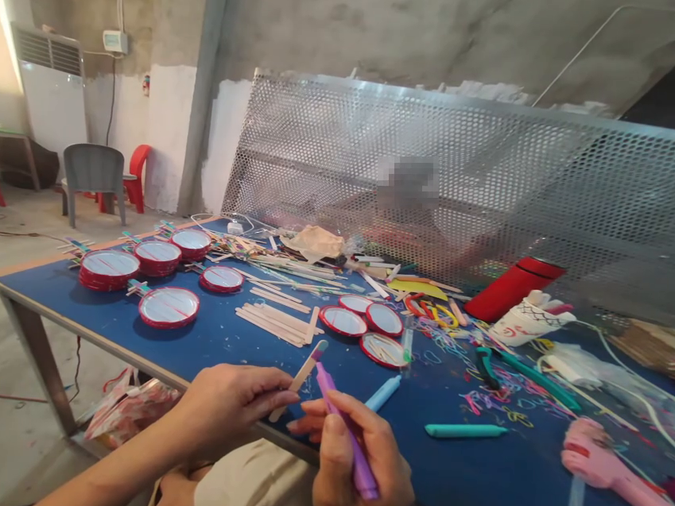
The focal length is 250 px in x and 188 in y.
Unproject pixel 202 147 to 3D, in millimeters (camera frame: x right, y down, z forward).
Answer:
(-1252, -1341, 2159)

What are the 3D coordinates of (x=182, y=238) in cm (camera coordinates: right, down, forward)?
(-27.7, -3.7, 40.4)

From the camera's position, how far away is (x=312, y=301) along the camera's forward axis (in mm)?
460

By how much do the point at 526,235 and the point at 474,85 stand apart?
1.129 m

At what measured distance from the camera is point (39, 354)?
0.329 metres

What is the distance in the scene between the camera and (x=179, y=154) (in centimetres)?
197.2

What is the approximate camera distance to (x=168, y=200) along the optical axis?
231.5 centimetres

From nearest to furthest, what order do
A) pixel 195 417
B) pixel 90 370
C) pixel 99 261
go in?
pixel 195 417 < pixel 99 261 < pixel 90 370

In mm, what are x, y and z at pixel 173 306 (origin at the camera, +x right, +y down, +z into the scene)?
(-201, 91, 273)

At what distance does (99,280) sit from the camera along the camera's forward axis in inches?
10.27

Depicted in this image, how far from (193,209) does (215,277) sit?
2.523 m

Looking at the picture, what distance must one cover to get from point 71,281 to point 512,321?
2.497ft

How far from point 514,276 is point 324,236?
38.6 centimetres

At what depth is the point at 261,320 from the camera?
354mm

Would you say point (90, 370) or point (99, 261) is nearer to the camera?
point (99, 261)

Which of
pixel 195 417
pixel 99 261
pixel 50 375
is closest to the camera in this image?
pixel 195 417

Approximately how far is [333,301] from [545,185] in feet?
5.173

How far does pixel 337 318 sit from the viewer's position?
419 mm

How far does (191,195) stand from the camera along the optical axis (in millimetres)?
2315

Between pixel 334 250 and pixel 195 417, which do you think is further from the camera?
pixel 334 250

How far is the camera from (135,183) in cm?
195.2

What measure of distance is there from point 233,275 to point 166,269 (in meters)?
0.113
